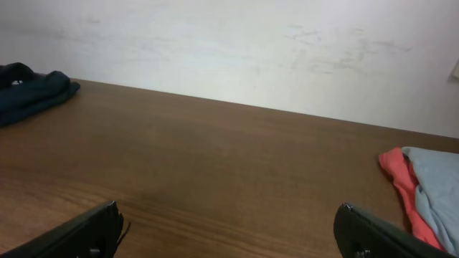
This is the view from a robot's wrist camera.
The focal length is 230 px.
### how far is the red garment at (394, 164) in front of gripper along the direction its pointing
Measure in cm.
About 26.1 centimetres.

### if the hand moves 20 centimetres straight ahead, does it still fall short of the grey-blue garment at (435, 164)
Yep.

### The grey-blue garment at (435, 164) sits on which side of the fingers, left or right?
Right.

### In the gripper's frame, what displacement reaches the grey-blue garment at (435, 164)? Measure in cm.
Right: 34.1 centimetres, down: 14.0 centimetres, forward: 25.1 centimetres.

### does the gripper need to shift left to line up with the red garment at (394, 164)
Nope.

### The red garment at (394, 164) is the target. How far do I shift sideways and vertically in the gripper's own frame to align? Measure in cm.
Right: 28.3 centimetres, down: 14.8 centimetres.

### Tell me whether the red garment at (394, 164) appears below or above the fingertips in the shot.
Above.

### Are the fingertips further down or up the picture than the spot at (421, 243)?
Up.

